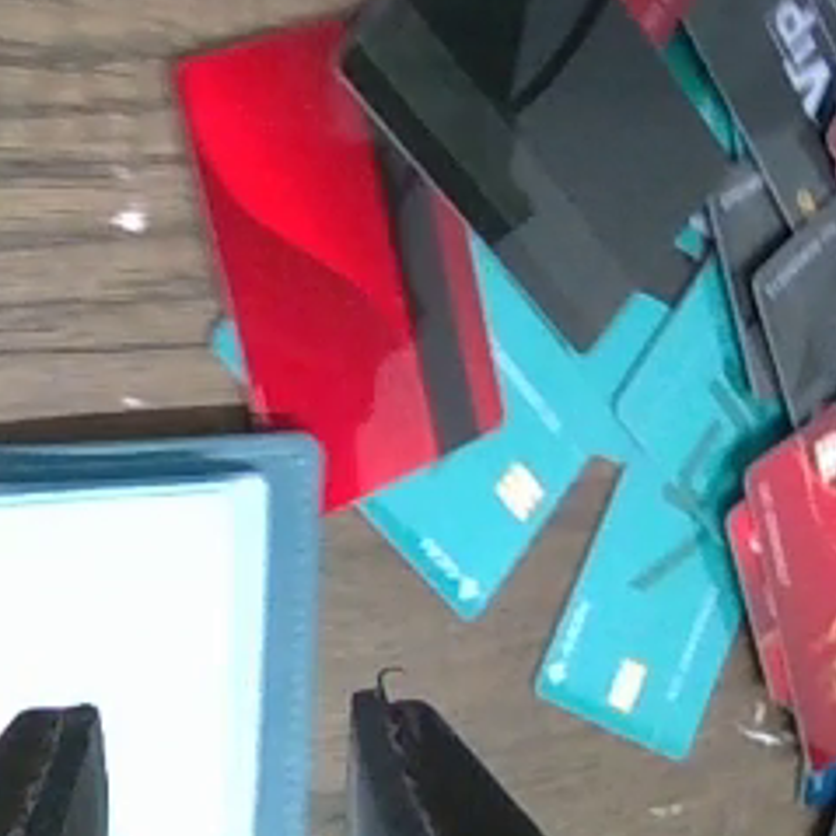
**Question:** What's the range from the camera to the red VIP card near (351,281)? (Unit: mm)
**Answer:** Approximately 249 millimetres.

**Question:** Measure longest side of the red VIP card near (351,281). (Unit: mm)
**Answer:** I'd put the red VIP card near (351,281) at 84 millimetres.

**Question:** From where this photo was taken, how far away is the dark card near (498,61)? (Unit: mm)
**Answer:** It's 256 millimetres away.

